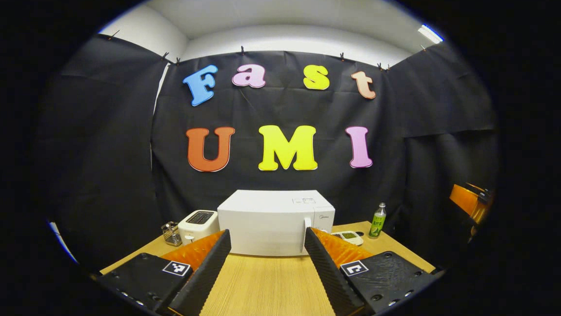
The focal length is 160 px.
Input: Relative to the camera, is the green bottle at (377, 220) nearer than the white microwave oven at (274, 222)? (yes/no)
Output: No.
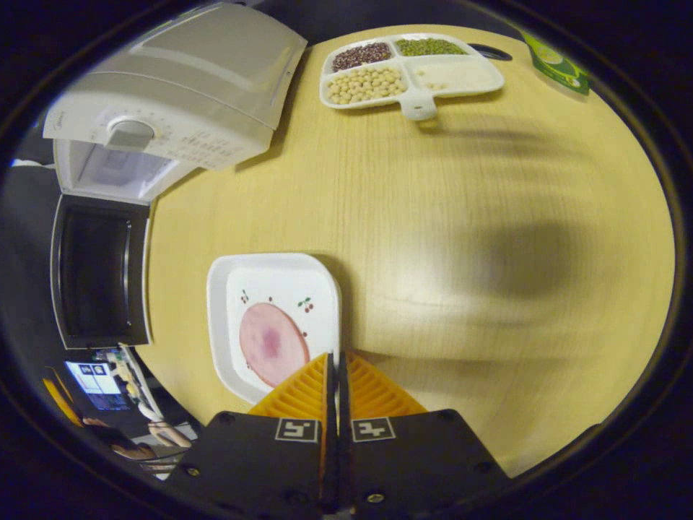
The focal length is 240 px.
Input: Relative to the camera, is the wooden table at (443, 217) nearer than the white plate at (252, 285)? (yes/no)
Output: Yes.
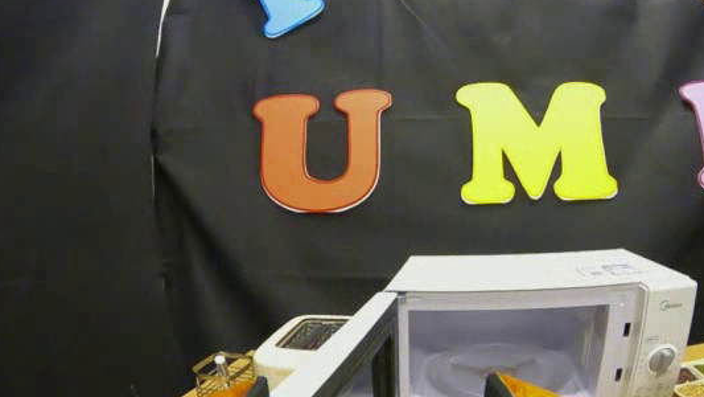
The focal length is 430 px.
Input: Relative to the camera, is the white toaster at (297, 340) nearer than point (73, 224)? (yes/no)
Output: Yes.
